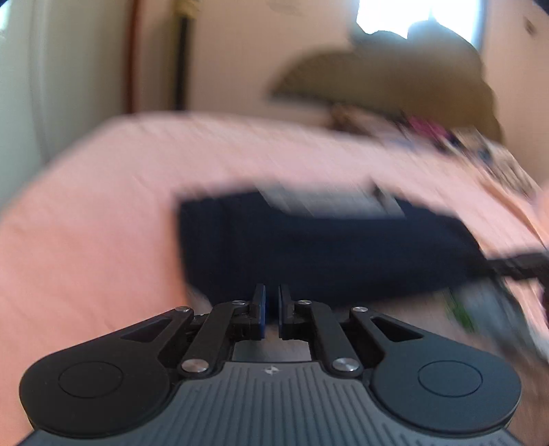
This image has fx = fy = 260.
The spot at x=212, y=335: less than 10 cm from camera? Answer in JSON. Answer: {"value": true}
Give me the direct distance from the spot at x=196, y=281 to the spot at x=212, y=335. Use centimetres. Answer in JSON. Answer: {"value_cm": 12.6}
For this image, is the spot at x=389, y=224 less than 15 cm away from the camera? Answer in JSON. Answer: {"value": false}
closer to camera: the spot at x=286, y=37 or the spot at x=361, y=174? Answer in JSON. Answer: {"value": "spot at x=361, y=174"}
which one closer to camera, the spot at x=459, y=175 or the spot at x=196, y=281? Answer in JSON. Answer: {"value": "spot at x=196, y=281"}
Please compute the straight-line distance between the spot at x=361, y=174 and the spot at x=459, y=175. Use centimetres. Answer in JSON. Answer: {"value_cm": 41.3}
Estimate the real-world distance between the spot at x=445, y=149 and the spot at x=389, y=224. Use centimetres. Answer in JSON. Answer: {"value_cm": 109.1}
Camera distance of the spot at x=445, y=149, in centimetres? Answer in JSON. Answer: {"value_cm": 101.0}
